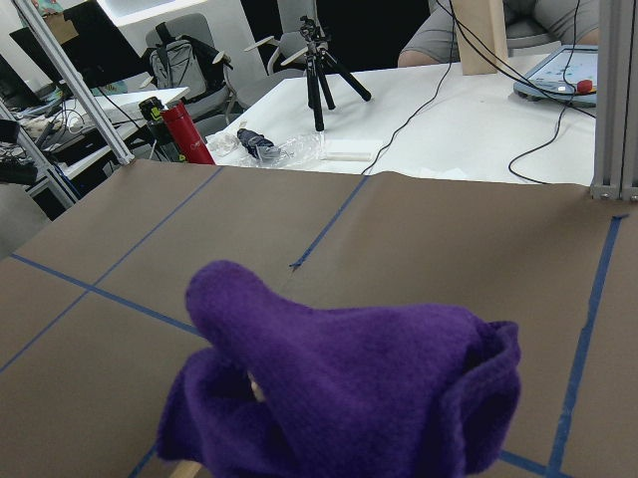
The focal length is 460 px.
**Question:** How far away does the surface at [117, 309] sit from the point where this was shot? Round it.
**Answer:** 0.80 m

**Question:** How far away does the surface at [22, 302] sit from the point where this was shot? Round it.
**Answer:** 0.92 m

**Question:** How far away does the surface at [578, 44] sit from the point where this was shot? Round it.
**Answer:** 1.16 m

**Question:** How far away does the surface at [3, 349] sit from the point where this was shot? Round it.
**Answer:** 0.82 m

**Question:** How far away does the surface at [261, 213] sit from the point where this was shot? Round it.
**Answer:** 0.87 m

